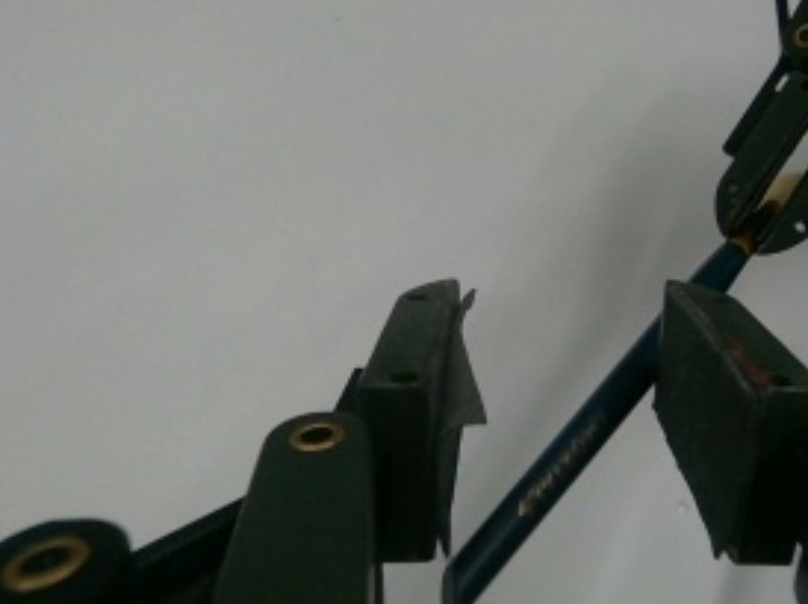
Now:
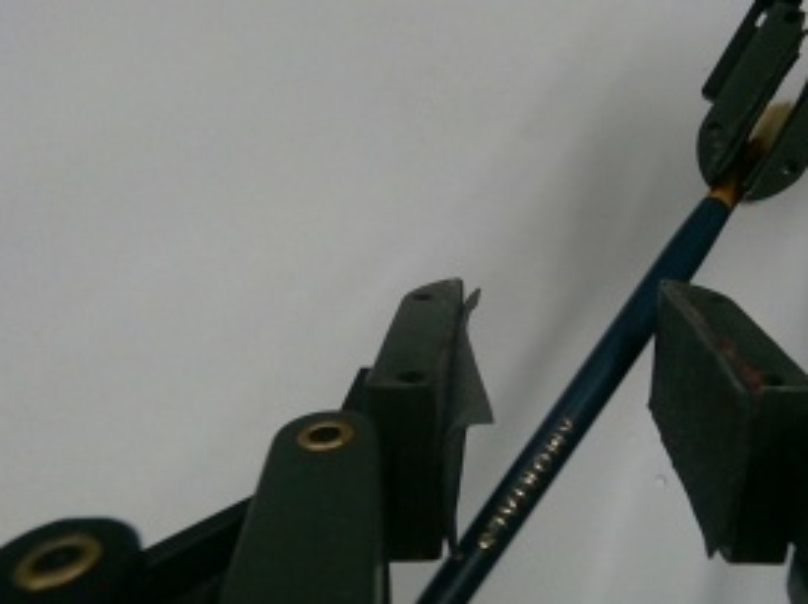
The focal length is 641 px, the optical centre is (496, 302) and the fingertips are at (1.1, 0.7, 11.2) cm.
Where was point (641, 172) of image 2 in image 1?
[668, 205]
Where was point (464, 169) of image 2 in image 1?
[490, 195]
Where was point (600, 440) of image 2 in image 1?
[615, 464]
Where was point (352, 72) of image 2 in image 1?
[386, 97]
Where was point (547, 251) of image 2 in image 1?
[568, 278]
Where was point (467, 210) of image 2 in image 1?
[491, 235]
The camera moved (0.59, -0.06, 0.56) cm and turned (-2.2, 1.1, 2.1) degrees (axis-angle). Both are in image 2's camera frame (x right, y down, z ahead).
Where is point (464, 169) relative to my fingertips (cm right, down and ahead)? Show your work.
In image 1: (490, 195)
Lens distortion: small
With the camera's turn undone = (490, 195) rotated by (2.2, -1.1, -2.1) degrees = (473, 170)
Disparity in x = 473 − 464 = 9 px, too small to triangulate
Estimated depth ≈ 27.2 cm
Right of the camera = (x − centre x) × depth / focal length = (464 − 496) × 27.2 / 641 = -1.4 cm
Down from the camera = (y − centre y) × depth / focal length = (169 − 302) × 27.2 / 641 = -5.6 cm
From the fingertips = (right, down, depth) − fingertips = (-1.4, -5.6, 27.2) − (1.1, 0.7, 11.2) = (-2.5, -6.3, 16.0) cm
If I closed now, would that point be between the fingertips? no
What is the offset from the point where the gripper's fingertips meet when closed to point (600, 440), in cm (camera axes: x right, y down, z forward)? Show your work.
In image 1: (615, 464)
Lens distortion: small
With the camera's turn undone = (615, 464) rotated by (2.2, -1.1, -2.1) degrees = (607, 433)
Disparity in x = 607 − 600 = 7 px, too small to triangulate
Estimated depth ≈ 19.6 cm
Right of the camera = (x − centre x) × depth / focal length = (600 − 496) × 19.6 / 641 = 3.2 cm
Down from the camera = (y − centre y) × depth / focal length = (440 − 302) × 19.6 / 641 = 4.2 cm
From the fingertips = (right, down, depth) − fingertips = (3.2, 4.2, 19.6) − (1.1, 0.7, 11.2) = (2.1, 3.5, 8.4) cm
If I closed now, would that point be between the fingertips? no
